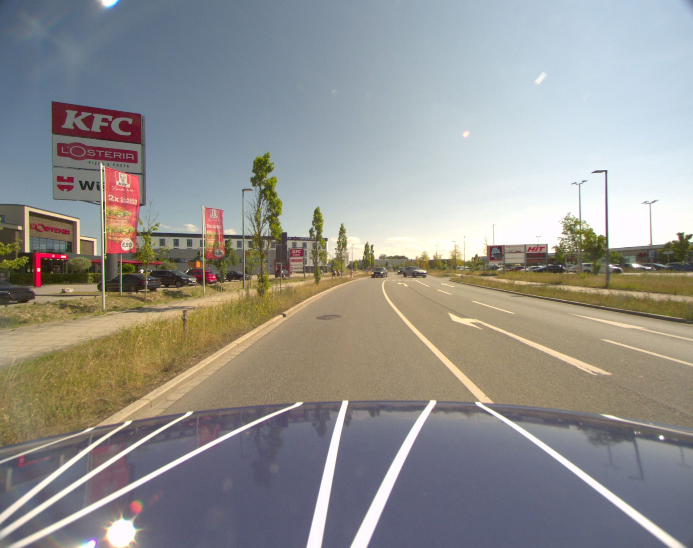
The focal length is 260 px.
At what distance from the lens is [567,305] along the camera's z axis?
35.2 ft

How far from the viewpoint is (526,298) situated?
44.1 feet

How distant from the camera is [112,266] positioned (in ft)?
99.3

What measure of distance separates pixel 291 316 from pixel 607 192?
19872 millimetres

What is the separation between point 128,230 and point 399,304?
44.3 ft

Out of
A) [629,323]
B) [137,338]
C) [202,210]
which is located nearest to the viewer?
[137,338]

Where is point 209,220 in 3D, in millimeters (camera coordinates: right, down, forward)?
(-10397, -4025, 19589)

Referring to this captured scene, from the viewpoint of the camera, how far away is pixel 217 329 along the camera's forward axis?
7.11m

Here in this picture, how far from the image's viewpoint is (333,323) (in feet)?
25.9

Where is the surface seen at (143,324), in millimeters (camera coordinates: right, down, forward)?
(-6061, 1512, 7739)

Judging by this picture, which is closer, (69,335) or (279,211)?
(69,335)

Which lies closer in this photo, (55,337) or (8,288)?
(55,337)

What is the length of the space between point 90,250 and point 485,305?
56.7m

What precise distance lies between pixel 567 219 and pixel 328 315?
22442 millimetres

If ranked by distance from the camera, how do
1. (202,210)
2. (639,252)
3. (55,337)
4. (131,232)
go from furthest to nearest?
(639,252) → (202,210) → (131,232) → (55,337)

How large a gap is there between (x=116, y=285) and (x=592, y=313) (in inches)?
1123

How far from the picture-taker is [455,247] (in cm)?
5781

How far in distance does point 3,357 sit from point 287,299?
23.8ft

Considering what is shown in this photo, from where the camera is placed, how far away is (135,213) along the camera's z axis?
12845 mm

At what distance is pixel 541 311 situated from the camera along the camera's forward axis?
9.45 metres

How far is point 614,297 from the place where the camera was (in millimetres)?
11546

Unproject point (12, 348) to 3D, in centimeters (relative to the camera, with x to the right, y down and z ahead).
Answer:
(-702, 157, 544)

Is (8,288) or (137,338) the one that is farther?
(8,288)
